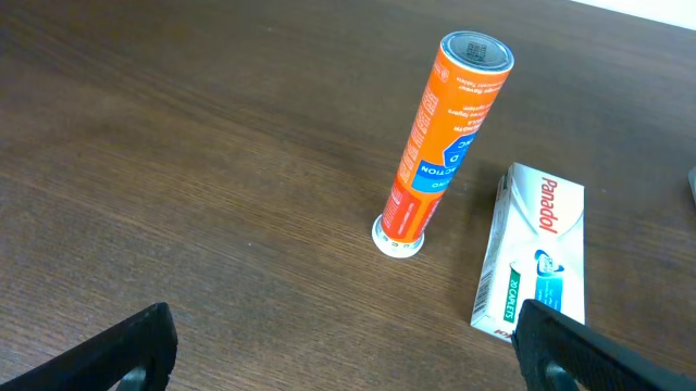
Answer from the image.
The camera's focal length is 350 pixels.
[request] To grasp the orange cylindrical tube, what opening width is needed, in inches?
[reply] From the image, the width of the orange cylindrical tube is estimated at 1 in.
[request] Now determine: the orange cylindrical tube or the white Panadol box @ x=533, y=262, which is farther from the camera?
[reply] Between the white Panadol box @ x=533, y=262 and the orange cylindrical tube, the one that lies farther from the camera is the white Panadol box.
